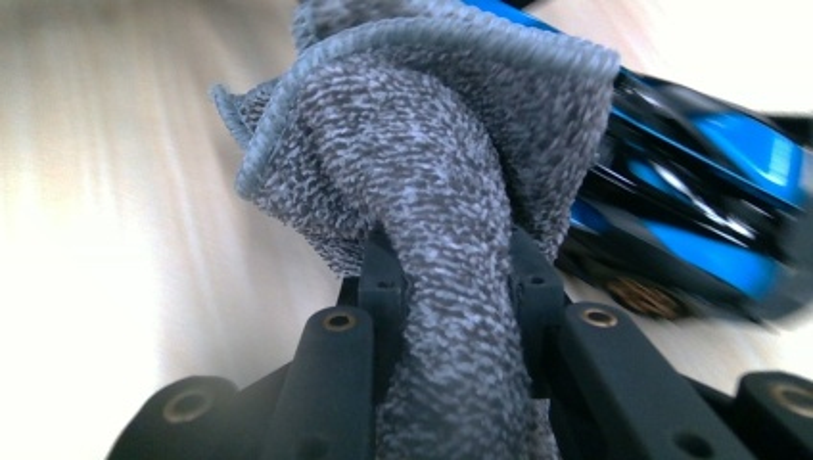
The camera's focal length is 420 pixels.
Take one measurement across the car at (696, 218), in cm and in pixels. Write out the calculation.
Real size ≈ 6.5 cm
Edges: (664, 317), (734, 106)
Apparent size = √((734 - 664)² + (317 - 106)²) = 222 px
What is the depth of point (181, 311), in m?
0.126
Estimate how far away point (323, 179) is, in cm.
8.9
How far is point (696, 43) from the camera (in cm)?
17.2
